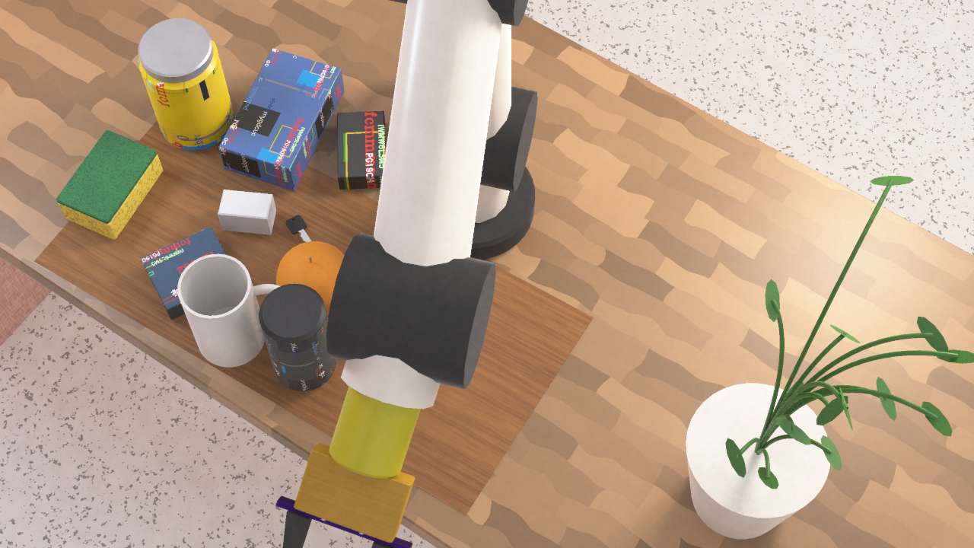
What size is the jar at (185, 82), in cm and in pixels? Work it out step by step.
Actual span ≈ 15.4 cm
Opposite edges: (165, 20), (207, 147)
Apparent span = sqrt((207 - 165)^2 + (147 - 20)^2) = 134 px
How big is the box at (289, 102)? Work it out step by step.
Actual span ≈ 15.4 cm
Opposite edges: (252, 177), (311, 60)
Apparent span = sqrt((311 - 252)^2 + (177 - 60)^2) = 131 px
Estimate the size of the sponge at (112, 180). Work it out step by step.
Actual span ≈ 11.0 cm
Opposite edges: (81, 225), (138, 143)
Apparent span = sqrt((138 - 81)^2 + (225 - 143)^2) = 100 px
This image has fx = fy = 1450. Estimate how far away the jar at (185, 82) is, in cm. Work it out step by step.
Depth = focal length * actual span / apparent span = 1450 * 15.4 / 134 = 166.6 cm
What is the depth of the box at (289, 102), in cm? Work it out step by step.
Depth = focal length * actual span / apparent span = 1450 * 15.4 / 131 = 170.5 cm
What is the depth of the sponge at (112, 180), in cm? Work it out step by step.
Depth = focal length * actual span / apparent span = 1450 * 11.0 / 100 = 159.5 cm
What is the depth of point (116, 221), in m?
1.581
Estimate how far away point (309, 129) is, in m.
1.614
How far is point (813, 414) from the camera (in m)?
1.370
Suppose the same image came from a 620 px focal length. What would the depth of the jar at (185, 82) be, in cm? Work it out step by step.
Depth = focal length * actual span / apparent span = 620 * 15.4 / 134 = 71.3 cm
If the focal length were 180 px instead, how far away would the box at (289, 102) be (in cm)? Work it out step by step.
Depth = focal length * actual span / apparent span = 180 * 15.4 / 131 = 21.2 cm
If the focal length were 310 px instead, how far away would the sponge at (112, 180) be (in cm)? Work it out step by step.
Depth = focal length * actual span / apparent span = 310 * 11.0 / 100 = 34.1 cm
